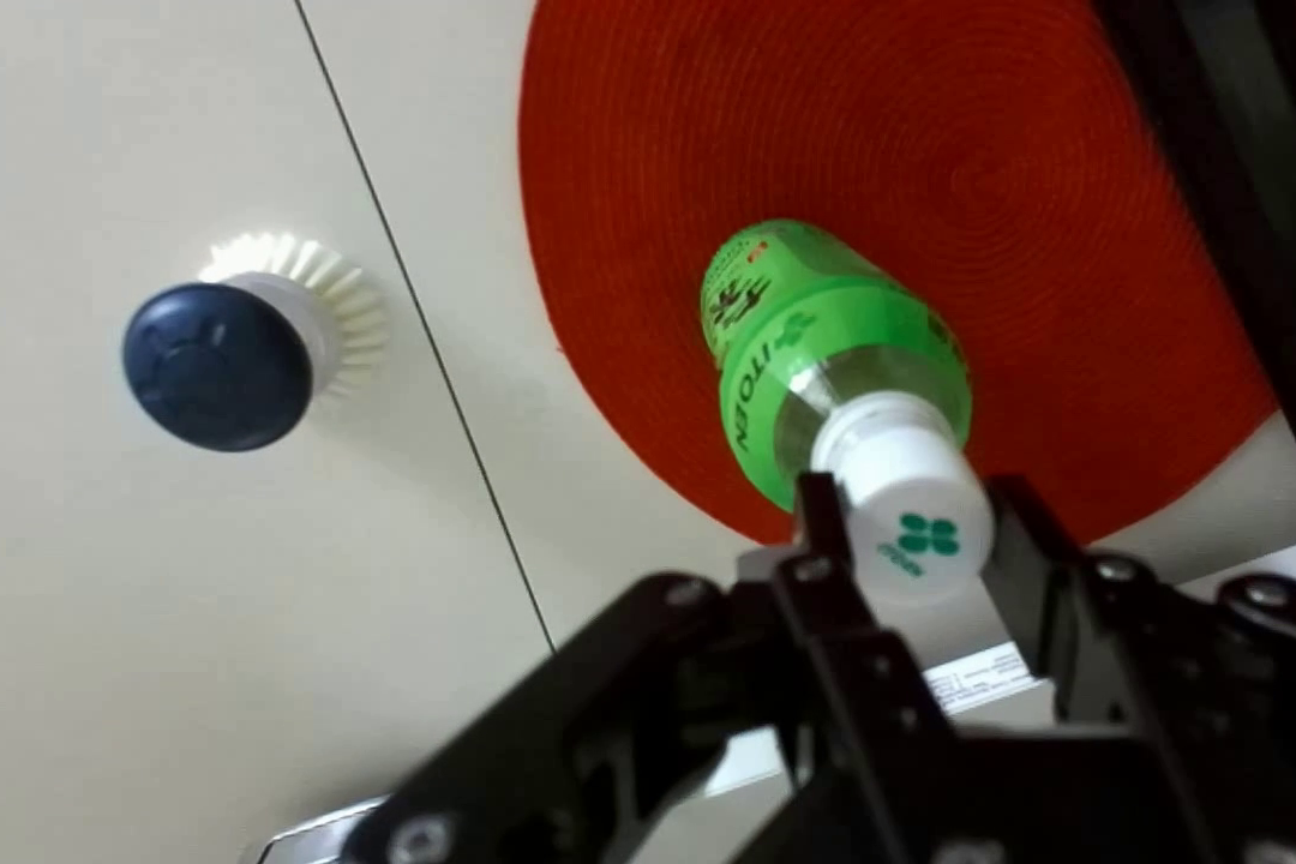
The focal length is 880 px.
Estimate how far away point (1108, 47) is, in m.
0.348
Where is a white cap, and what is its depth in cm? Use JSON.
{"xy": [885, 445], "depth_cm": 17.2}
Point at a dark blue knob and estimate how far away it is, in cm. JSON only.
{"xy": [219, 364], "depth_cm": 28.4}
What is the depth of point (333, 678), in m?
0.416
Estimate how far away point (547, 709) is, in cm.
9.7
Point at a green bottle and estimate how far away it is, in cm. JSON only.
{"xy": [837, 355], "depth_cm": 20.7}
